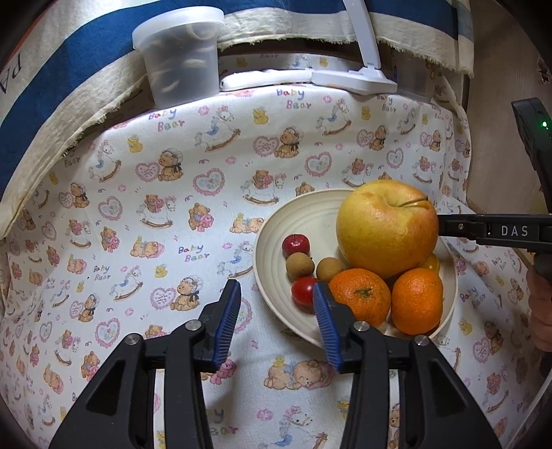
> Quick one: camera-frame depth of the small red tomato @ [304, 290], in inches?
6.1 inches
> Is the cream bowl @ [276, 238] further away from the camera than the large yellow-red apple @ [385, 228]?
yes
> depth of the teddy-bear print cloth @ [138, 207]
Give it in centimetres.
21.5 centimetres
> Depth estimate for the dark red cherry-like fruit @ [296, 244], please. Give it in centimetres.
18.9 centimetres
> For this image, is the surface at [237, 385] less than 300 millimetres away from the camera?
yes
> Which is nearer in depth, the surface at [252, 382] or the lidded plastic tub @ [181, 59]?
the surface at [252, 382]
